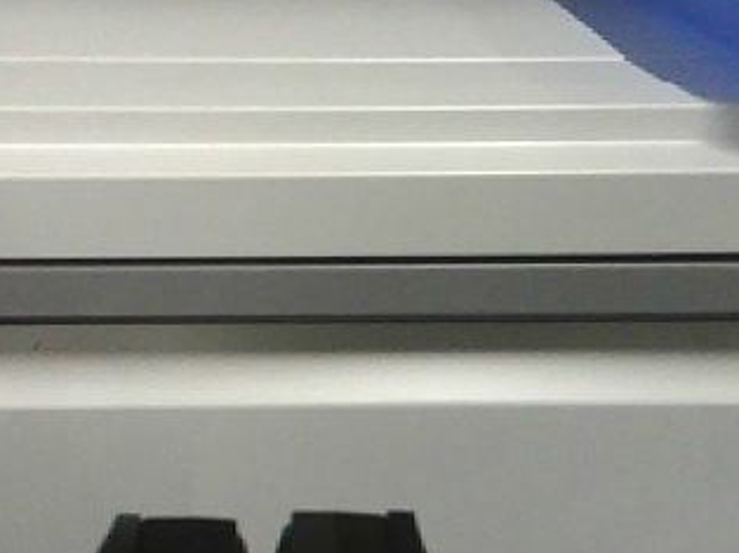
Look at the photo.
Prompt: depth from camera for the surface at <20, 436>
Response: 34.0 cm or so.

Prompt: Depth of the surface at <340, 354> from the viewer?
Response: Estimated at 34.6 cm.

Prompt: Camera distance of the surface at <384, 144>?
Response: Roughly 33.1 cm.

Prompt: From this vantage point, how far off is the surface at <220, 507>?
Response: Roughly 35.7 cm from the viewpoint.

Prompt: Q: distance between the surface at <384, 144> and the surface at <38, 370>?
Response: I'd say 12.1 cm.

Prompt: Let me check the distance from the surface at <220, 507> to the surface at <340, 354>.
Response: About 6.2 cm, straight-line.

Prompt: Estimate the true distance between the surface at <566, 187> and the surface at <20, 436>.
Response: Approximately 17.4 cm.

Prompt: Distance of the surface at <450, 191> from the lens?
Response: Close to 32.0 cm.

